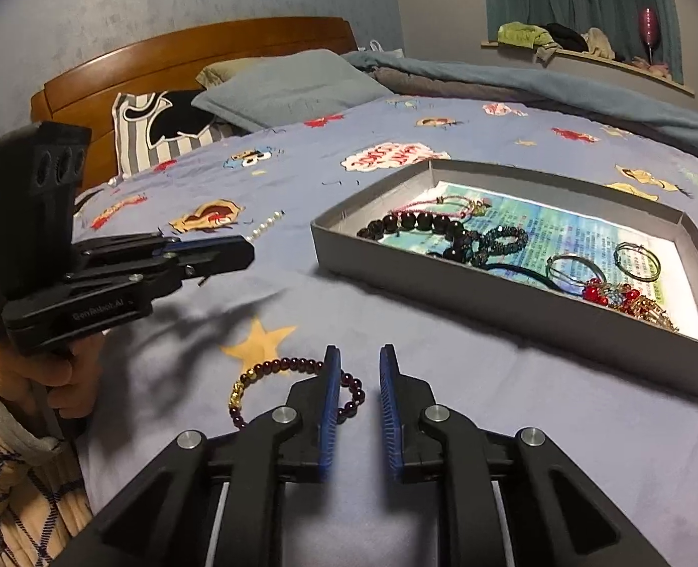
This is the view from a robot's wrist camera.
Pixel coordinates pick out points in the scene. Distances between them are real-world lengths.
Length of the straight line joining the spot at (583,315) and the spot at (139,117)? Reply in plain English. The distance from the spot at (583,315) to the spot at (139,117) is 119.6 centimetres.
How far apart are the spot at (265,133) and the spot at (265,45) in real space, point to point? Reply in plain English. The distance from the spot at (265,133) to the spot at (265,45) is 84.9 centimetres.
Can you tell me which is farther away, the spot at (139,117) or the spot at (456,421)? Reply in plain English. Of the spot at (139,117) and the spot at (456,421), the one farther from the camera is the spot at (139,117).
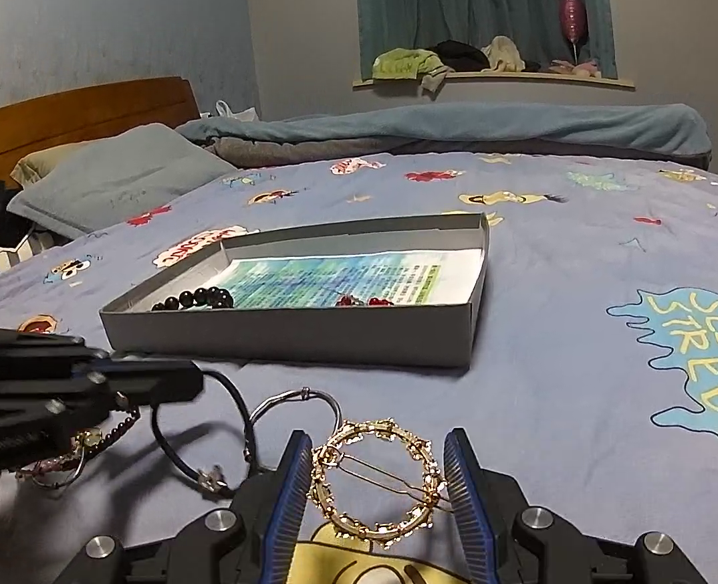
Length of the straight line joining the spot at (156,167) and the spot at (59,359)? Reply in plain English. The distance from the spot at (156,167) to the spot at (59,359) is 117.1 centimetres.
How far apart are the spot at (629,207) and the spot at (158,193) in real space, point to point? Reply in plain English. The distance from the spot at (629,207) to the spot at (158,193) is 107.2 centimetres.
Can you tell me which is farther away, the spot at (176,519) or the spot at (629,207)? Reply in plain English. Of the spot at (176,519) and the spot at (629,207), the one farther from the camera is the spot at (629,207).
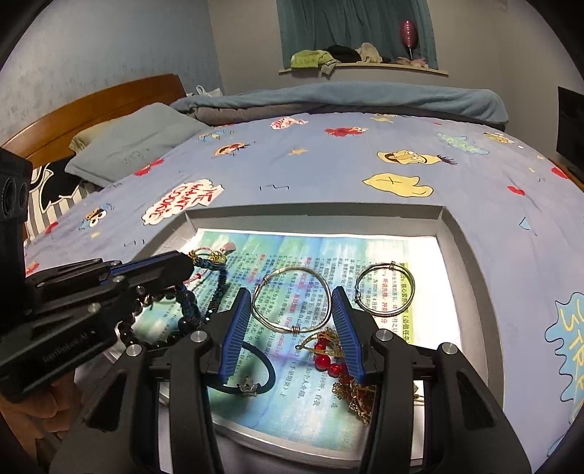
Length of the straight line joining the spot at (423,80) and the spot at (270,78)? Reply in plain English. The distance from the spot at (423,80) to the spot at (270,78) is 147.9 centimetres.
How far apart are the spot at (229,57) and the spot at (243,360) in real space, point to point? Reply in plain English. The distance from the spot at (229,57) to the spot at (243,360) is 259.3 centimetres.
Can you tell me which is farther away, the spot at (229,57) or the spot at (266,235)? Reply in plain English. Of the spot at (229,57) and the spot at (266,235), the one farther from the camera is the spot at (229,57).
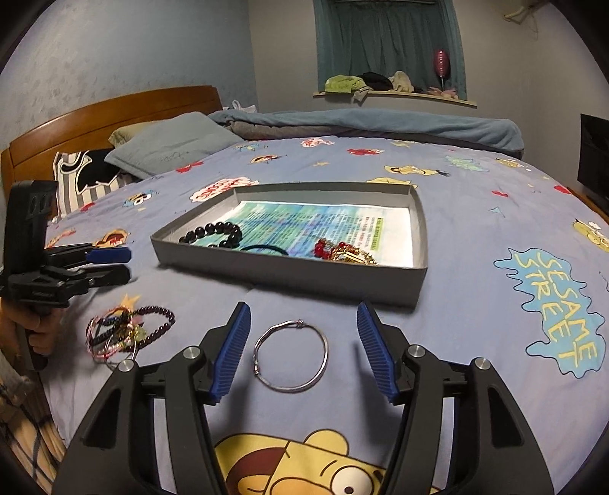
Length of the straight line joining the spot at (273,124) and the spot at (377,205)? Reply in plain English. The distance from the spot at (273,124) to the spot at (377,205) is 110.6 centimetres.
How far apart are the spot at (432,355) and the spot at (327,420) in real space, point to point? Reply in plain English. The distance from the spot at (432,355) to the spot at (327,420) is 6.9 centimetres.
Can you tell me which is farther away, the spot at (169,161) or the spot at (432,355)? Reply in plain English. Of the spot at (169,161) and the spot at (432,355), the one farther from the camera is the spot at (169,161).
